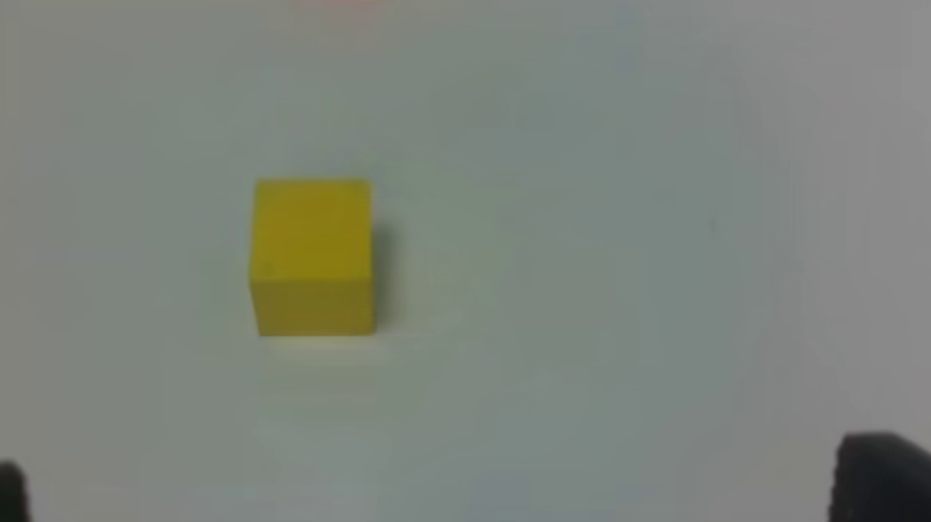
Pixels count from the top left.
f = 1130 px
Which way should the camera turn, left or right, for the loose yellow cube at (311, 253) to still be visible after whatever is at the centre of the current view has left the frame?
left
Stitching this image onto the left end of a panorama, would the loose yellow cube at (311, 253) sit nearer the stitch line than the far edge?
no
